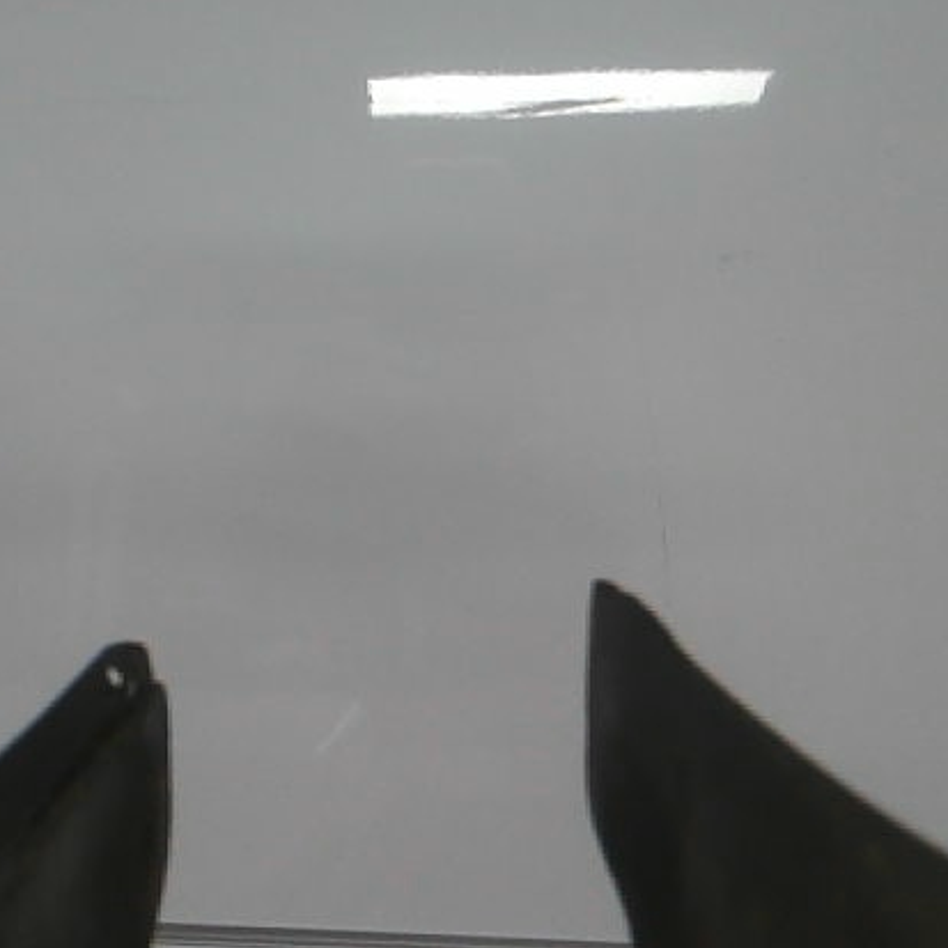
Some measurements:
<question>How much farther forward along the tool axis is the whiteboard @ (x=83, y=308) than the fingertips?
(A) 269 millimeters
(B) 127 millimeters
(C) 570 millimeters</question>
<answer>A</answer>
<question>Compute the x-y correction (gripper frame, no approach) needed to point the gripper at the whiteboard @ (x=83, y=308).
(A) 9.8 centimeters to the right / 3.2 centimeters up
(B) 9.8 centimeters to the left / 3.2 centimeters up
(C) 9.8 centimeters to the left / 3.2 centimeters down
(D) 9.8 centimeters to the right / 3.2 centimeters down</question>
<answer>C</answer>
